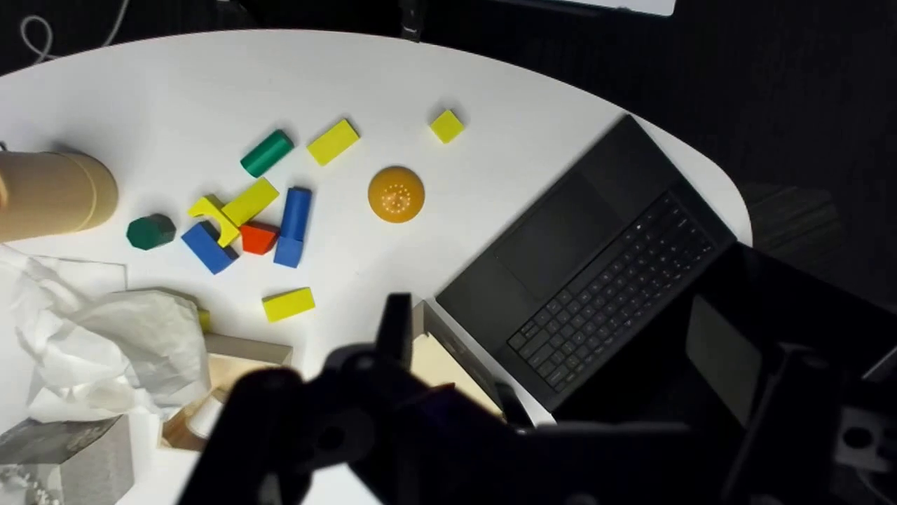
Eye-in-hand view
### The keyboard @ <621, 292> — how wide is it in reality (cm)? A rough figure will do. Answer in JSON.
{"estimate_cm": 11}

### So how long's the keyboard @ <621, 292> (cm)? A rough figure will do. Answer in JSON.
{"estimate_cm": 28}

